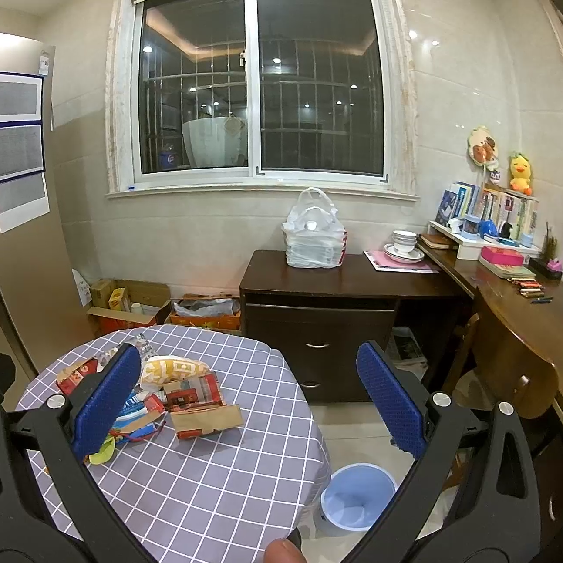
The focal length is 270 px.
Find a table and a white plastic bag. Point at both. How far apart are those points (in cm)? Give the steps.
Table: at (213, 479), depth ≈ 27.8 cm
White plastic bag: at (315, 235), depth ≈ 101.1 cm
Offset in the image plane ≈ 51.3 cm
Depth offset = 101.1 - 27.8 = 73.3 cm
Distance = √(offset in the image plane² + depth offset²) = √(51.3² + 73.3²) = 89.5 cm
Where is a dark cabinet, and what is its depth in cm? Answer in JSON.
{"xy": [321, 314], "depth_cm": 89.5}
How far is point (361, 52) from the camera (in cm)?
91.3
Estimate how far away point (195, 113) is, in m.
1.243
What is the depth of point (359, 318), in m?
0.876
